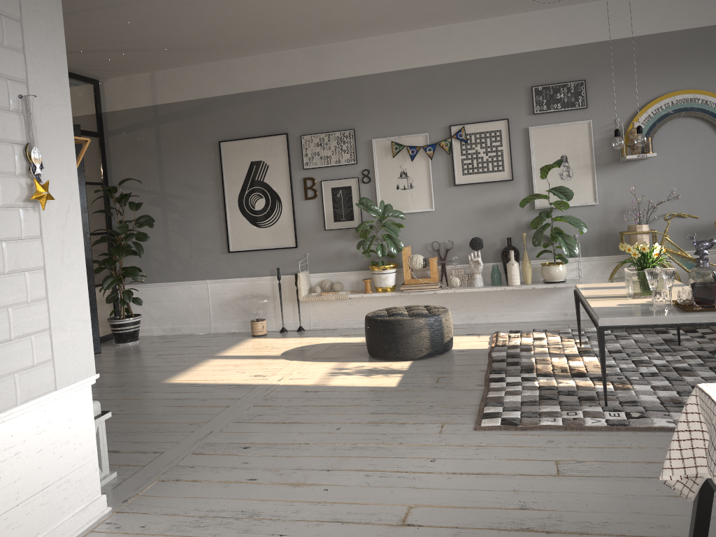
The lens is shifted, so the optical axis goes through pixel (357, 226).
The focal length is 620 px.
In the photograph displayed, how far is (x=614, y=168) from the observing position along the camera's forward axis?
19.2 feet

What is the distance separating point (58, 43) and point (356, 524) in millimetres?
2282

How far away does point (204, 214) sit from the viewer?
22.8ft

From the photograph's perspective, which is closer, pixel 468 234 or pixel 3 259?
pixel 3 259

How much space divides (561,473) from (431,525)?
2.28 feet

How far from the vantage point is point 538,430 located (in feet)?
10.4

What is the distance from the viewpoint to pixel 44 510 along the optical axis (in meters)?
2.34

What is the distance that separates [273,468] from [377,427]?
0.69 metres

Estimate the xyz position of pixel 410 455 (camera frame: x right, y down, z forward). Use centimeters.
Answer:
(26, 111, 300)

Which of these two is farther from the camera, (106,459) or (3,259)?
(106,459)

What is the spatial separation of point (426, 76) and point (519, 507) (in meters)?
4.66

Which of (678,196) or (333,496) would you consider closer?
(333,496)

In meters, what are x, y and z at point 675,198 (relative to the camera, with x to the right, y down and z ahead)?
(2.94, -0.25, 5.73)

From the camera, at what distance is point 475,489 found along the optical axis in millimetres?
2592

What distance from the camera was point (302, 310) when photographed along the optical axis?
668 cm

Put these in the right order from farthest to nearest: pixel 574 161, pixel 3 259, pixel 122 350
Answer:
pixel 122 350 → pixel 574 161 → pixel 3 259

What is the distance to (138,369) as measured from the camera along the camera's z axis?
540cm

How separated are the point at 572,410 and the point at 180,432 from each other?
2.22 m

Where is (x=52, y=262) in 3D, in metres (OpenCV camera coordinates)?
(-1.21, 0.14, 2.45)

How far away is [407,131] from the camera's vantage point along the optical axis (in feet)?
20.8

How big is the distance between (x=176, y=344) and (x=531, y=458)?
14.7ft

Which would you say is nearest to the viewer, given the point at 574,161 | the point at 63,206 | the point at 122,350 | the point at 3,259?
the point at 3,259

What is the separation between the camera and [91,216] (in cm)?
692
